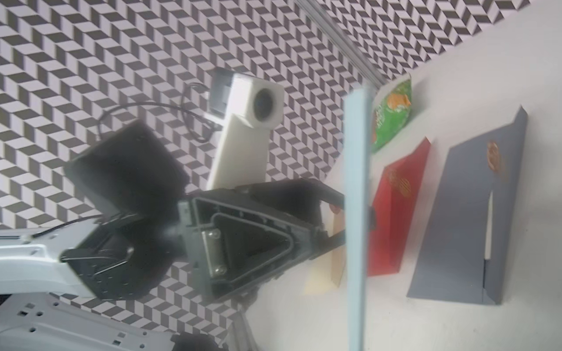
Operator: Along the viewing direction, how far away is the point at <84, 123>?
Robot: 26.8 inches.
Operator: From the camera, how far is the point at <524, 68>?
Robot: 12.9 inches.
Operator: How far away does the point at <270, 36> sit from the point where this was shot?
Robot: 31.2 inches.
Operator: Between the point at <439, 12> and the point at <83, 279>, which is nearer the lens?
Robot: The point at <83, 279>.
